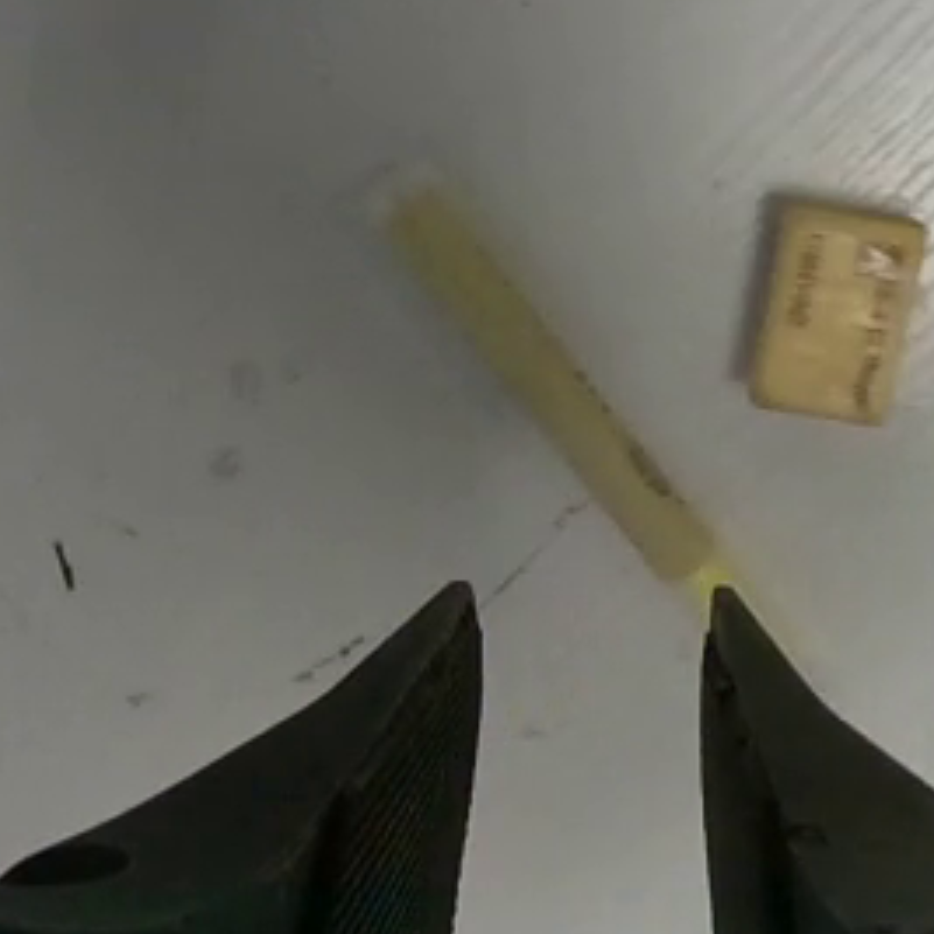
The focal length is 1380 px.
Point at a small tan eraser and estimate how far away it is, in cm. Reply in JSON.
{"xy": [841, 281], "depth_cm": 21.2}
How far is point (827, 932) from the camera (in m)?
0.06
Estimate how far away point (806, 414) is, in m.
0.22
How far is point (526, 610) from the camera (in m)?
0.24
